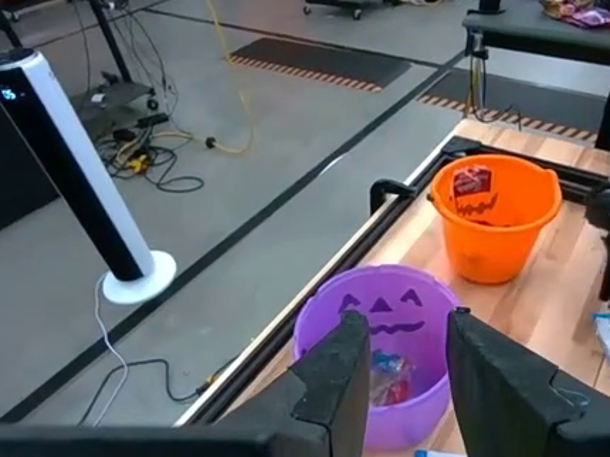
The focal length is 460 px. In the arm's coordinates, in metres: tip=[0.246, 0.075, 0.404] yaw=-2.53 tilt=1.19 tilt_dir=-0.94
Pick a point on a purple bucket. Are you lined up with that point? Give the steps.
Purple bucket: at (406, 303)
Spot straight below the gripper: below the picture
Offset right in the picture ≈ 0.018 m
Offset up in the picture ≈ 0.296 m
Picture right, in the arm's axes = (cos(yaw), sin(yaw)) = (cos(-2.53), sin(-2.53)) = (-0.819, -0.574)
Picture up, in the arm's axes = (-sin(yaw), cos(yaw)) = (0.574, -0.819)
Move = offset right × picture right + offset up × picture up = 0.018 × (-0.819, -0.574) + 0.296 × (0.574, -0.819) = (0.155, -0.253) m
Goal = tip + move = (0.246, 0.075) + (0.155, -0.253) = (0.401, -0.178) m
Length of the move = √(0.155² + (-0.253)²) = 0.297 m
Lined up (within 0.02 m)? 0.297 ≥ 0.02, so no
